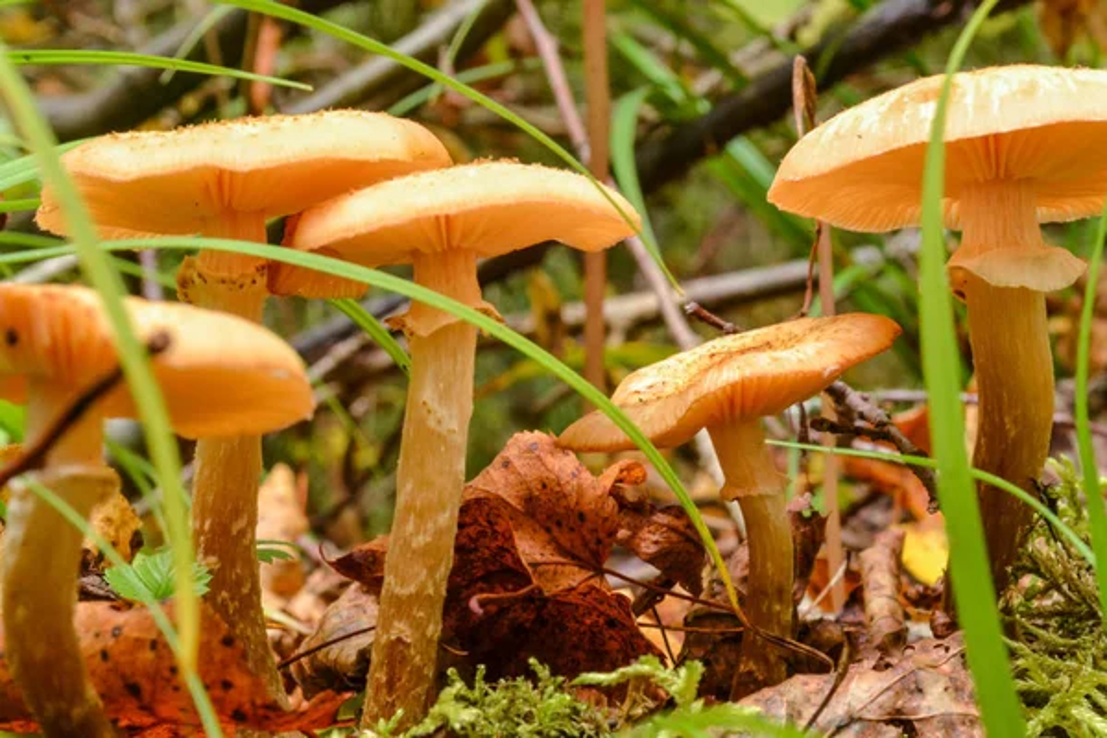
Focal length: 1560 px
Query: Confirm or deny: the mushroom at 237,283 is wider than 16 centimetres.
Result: no
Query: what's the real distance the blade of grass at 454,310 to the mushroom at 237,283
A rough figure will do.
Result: approximately 7 centimetres
